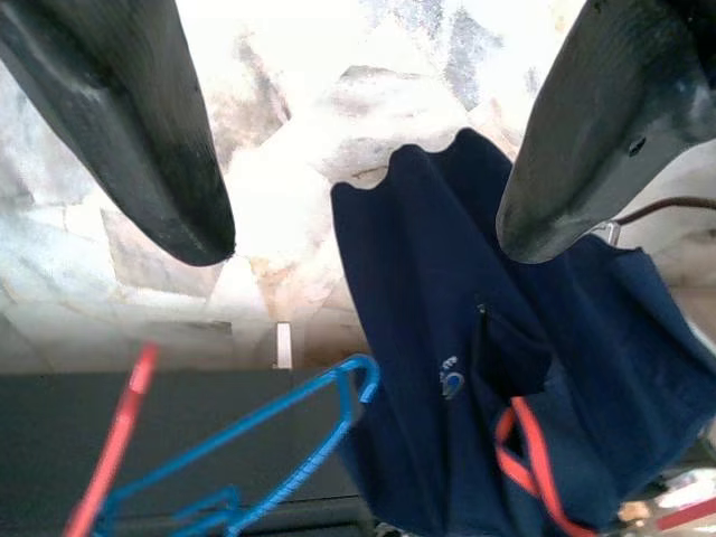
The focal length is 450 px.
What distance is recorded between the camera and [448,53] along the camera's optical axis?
806 millimetres

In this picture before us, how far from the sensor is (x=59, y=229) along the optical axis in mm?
997

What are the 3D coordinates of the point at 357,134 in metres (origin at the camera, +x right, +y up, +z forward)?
(-0.003, 0.289, 0.908)

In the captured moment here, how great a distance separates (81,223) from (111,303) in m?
0.30

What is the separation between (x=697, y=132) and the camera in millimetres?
70

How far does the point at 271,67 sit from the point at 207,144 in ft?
2.61

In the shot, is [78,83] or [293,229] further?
[293,229]

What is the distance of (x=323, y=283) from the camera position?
4.133 ft

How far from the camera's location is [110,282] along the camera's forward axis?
45.02 inches

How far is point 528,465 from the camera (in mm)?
359

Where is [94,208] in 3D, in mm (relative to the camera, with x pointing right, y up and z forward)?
(-581, 147, 965)

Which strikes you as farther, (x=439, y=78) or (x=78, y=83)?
(x=439, y=78)

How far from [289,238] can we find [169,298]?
399 millimetres

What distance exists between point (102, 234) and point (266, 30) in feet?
2.00

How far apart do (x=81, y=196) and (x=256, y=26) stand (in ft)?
1.75

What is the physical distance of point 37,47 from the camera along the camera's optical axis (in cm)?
7.0

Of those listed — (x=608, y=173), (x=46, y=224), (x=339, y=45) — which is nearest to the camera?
(x=608, y=173)

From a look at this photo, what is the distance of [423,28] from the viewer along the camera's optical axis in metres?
0.77

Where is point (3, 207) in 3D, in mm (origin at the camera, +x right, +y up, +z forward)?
(-759, 145, 936)

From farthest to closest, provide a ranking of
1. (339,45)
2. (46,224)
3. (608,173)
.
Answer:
(46,224) > (339,45) > (608,173)

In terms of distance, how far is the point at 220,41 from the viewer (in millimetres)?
746

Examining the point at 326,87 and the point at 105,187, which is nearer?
the point at 105,187

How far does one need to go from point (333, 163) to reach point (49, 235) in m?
0.67
